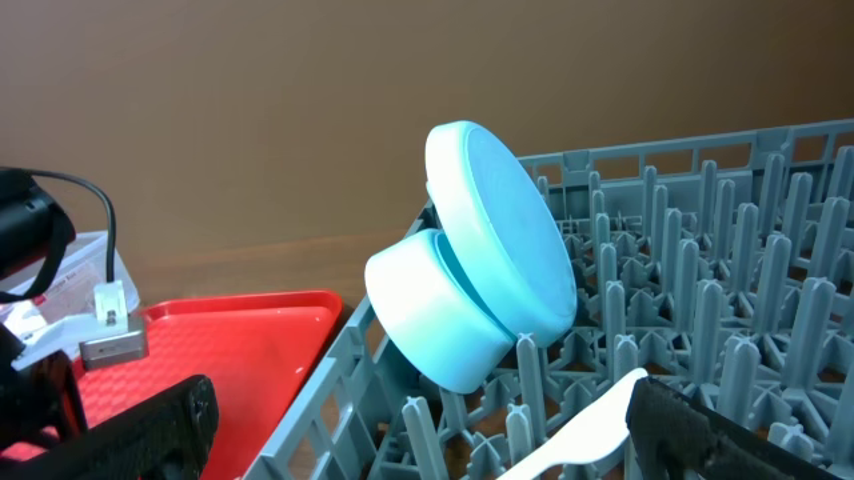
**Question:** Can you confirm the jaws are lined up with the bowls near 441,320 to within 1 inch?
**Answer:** no

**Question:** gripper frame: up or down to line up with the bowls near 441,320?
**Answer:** down

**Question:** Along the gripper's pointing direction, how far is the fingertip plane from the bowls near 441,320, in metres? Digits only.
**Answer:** 0.145

